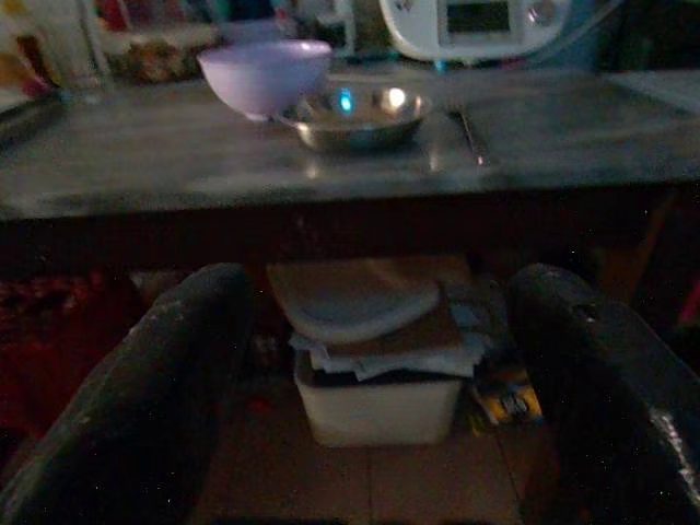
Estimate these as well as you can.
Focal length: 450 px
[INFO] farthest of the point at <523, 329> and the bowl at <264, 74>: The bowl at <264, 74>
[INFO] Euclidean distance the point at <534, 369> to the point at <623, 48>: 953 mm
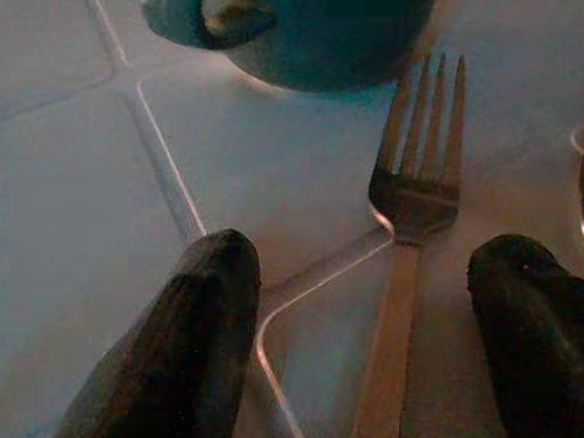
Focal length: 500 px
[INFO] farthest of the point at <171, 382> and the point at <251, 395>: The point at <251, 395>
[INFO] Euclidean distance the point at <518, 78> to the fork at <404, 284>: 90 mm
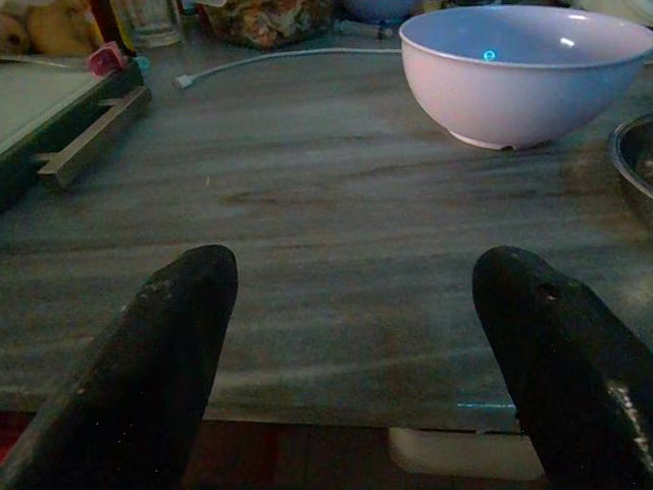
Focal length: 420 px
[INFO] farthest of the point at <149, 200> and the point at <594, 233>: The point at <149, 200>
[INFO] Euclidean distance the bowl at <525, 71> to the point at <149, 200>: 204 mm
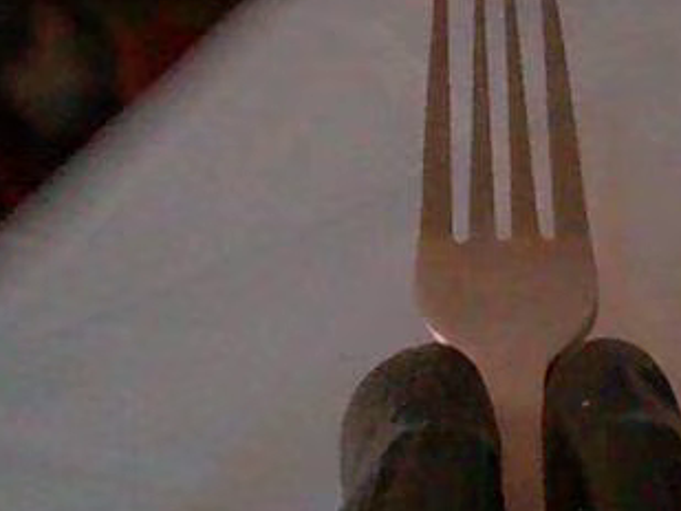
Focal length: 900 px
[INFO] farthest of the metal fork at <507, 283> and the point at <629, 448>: The metal fork at <507, 283>
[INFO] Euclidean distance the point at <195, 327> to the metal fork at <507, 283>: 58 mm
